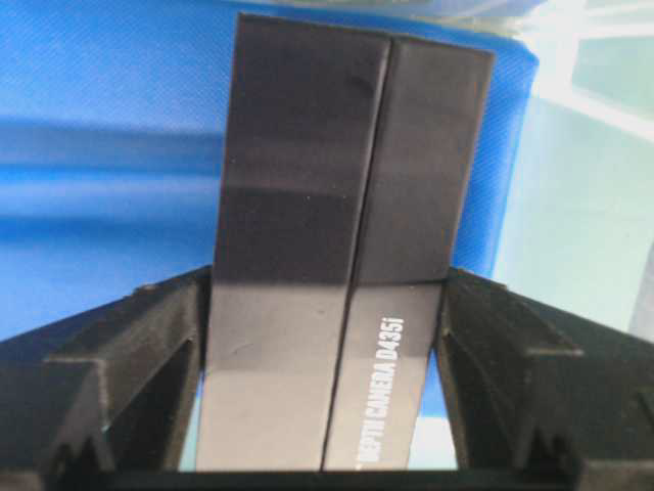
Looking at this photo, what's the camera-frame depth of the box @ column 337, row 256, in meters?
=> 0.144 meters
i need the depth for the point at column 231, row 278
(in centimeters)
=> 14.4 centimeters
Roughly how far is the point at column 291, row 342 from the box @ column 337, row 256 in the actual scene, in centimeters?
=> 2.3 centimeters
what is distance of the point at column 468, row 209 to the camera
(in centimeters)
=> 23.9 centimeters
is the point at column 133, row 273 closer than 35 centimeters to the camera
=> yes
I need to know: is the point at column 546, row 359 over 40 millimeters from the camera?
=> yes
